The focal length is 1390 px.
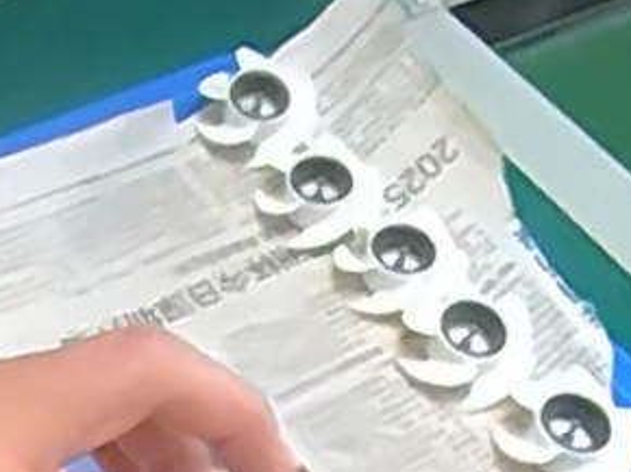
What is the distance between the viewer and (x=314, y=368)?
46.5 cm

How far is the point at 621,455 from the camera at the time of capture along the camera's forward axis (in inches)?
17.41

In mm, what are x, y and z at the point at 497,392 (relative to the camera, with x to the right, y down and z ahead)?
(59, 51, 459)

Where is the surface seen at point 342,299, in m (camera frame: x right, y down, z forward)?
(0.009, 0.022, 0.482)

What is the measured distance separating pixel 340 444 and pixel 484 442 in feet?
0.15

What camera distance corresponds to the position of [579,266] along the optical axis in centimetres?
49.7

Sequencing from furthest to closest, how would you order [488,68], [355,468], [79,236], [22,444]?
[488,68] > [79,236] > [355,468] > [22,444]

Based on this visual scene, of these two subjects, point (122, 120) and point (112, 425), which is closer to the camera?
point (112, 425)

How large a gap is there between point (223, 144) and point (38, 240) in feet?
0.27

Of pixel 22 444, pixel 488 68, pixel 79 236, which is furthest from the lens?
pixel 488 68

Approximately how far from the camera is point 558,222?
505 millimetres

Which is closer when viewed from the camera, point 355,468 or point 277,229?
point 355,468

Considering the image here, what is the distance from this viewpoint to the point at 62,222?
1.608ft

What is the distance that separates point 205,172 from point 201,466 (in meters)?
0.21

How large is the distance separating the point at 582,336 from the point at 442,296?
1.90 inches

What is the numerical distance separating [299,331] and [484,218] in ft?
0.27

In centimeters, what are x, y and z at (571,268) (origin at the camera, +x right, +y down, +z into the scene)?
(8.9, 1.2, 49.5)

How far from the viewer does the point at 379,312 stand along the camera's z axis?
476mm

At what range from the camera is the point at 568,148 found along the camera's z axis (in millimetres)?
689

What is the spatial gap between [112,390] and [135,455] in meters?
0.04

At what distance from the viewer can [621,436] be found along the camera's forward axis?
0.45 meters

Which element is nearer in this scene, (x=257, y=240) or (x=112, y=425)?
(x=112, y=425)

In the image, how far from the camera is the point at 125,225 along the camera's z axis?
1.616 ft
